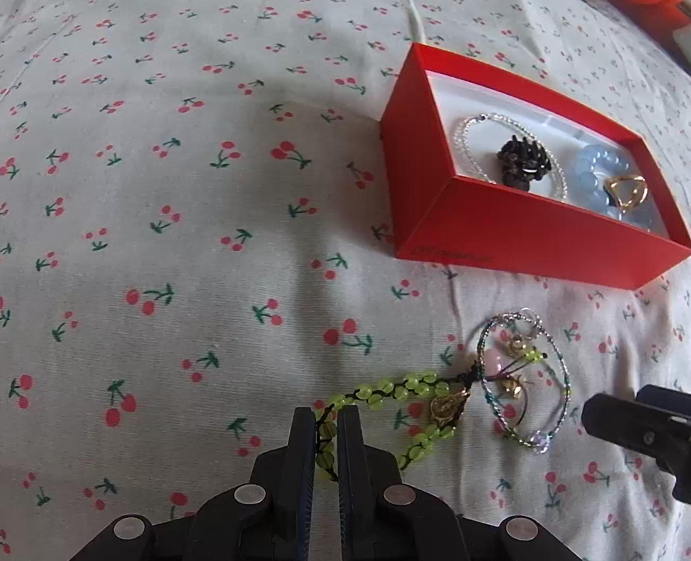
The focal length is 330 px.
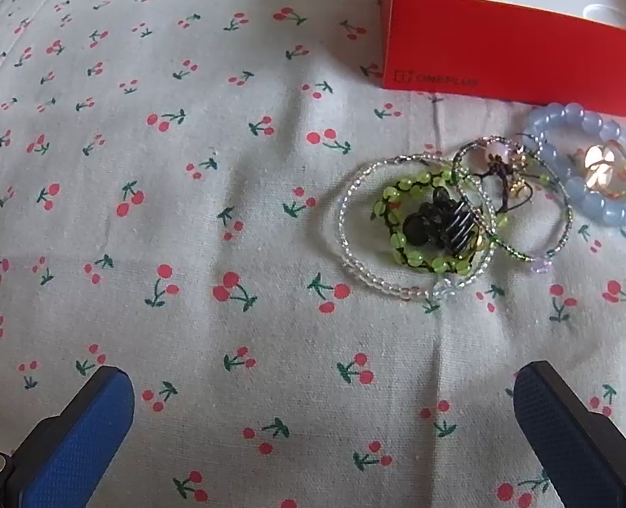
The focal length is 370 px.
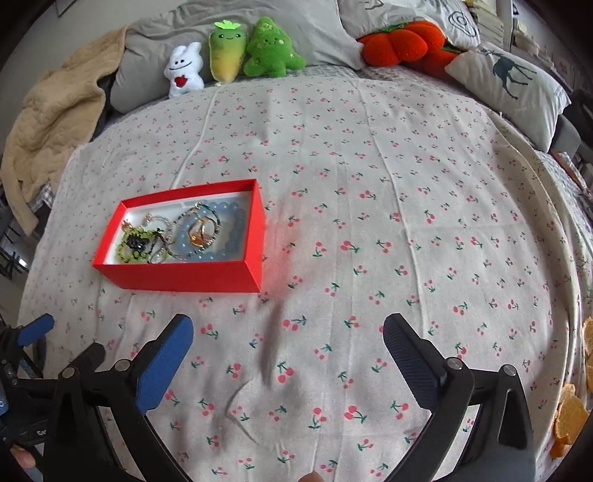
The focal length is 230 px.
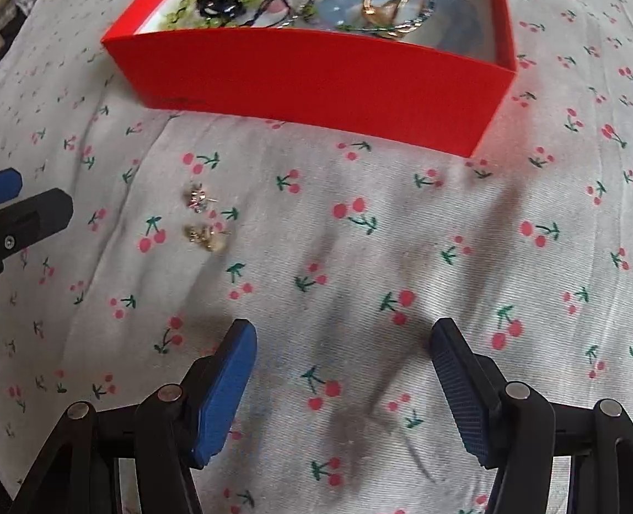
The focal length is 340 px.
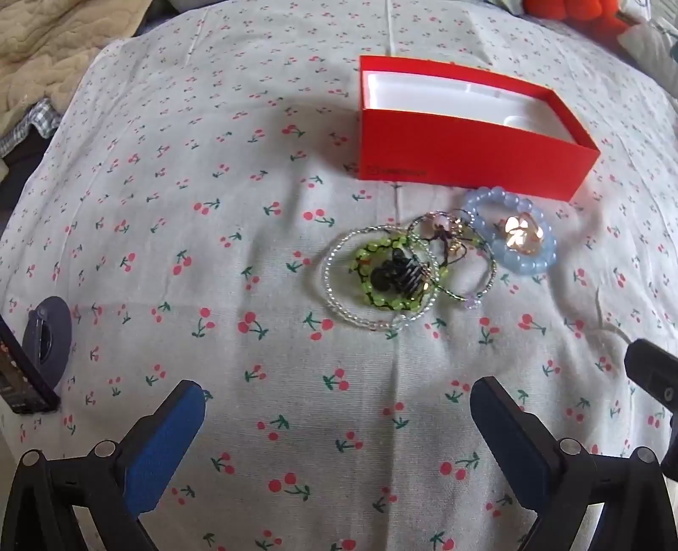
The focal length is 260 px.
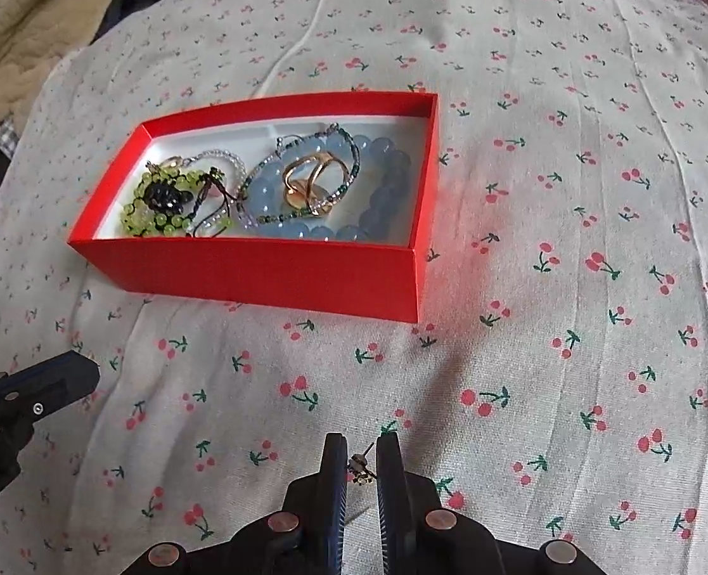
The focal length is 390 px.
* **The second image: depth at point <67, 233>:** 0.182 metres
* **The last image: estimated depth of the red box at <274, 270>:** 0.155 metres
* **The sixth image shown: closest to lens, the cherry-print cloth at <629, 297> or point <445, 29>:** the cherry-print cloth at <629, 297>
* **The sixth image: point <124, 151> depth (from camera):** 0.199 metres
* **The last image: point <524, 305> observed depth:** 0.158 metres
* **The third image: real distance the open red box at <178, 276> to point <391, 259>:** 0.198 metres
